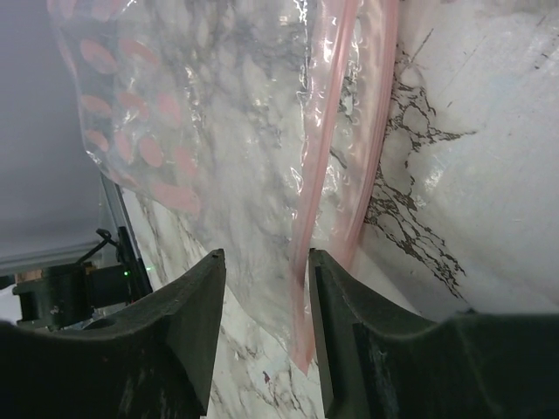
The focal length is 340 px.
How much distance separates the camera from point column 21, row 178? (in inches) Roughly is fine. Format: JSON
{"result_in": 26}
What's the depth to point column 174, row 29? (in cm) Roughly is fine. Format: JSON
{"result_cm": 31}
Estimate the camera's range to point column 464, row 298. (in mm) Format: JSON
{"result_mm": 122}
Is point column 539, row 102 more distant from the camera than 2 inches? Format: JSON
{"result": true}
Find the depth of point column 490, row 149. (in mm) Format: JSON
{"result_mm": 109}
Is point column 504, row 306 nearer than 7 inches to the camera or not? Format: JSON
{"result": true}
